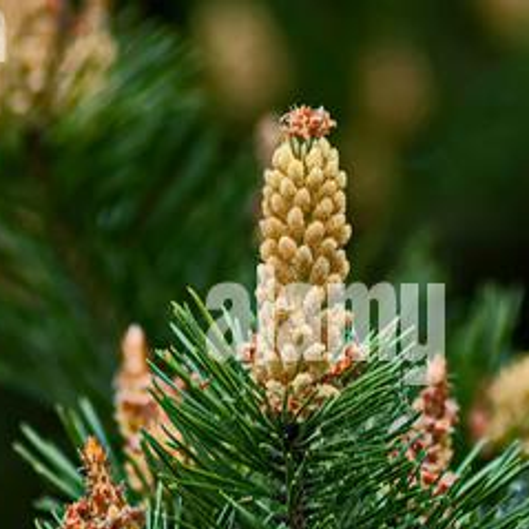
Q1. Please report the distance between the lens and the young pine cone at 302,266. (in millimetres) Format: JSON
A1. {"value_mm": 365}

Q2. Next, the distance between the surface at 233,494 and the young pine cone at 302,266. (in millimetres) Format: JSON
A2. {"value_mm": 47}

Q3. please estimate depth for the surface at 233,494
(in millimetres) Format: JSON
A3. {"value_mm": 390}

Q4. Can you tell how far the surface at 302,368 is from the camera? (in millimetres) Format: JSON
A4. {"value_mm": 376}

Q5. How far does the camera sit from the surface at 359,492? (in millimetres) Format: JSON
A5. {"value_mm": 382}

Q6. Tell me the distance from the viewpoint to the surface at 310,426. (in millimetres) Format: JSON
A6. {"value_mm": 376}

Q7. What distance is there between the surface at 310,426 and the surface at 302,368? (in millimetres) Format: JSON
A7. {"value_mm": 10}

